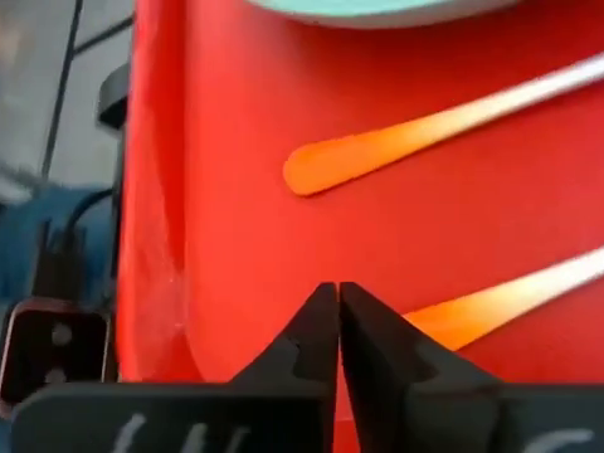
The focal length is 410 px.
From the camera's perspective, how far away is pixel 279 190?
6.55 inches

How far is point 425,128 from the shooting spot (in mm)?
140

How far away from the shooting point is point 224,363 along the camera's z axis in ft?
0.519

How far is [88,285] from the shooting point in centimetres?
19.0

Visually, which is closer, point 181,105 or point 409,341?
point 409,341

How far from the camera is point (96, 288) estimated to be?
0.630 ft

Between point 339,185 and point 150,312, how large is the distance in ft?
0.304

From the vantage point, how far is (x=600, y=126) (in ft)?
0.388

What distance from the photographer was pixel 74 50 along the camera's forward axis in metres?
1.934

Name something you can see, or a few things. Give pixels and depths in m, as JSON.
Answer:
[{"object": "glossy red tray", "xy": [162, 189], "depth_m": 0.188}, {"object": "spoon", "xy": [520, 292], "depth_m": 0.116}]

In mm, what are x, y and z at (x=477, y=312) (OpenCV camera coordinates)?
(51, 25, 120)

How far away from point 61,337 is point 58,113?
2074 mm

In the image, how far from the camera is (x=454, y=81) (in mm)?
142

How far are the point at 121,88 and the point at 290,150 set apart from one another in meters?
0.130

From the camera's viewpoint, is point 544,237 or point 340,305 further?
point 544,237

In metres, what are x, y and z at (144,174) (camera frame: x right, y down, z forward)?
(-0.072, -0.024, 0.186)

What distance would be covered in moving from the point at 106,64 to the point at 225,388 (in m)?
2.072

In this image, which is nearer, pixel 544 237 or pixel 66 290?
pixel 544 237
